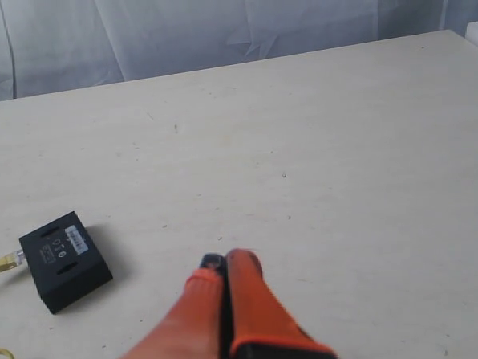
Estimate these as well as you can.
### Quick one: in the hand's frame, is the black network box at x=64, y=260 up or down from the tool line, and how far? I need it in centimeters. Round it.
10 down

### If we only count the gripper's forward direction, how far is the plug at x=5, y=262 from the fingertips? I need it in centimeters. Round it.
20

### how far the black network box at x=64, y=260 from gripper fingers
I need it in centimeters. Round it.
24

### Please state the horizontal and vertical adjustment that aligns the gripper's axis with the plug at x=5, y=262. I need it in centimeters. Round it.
19 to the left and 12 down

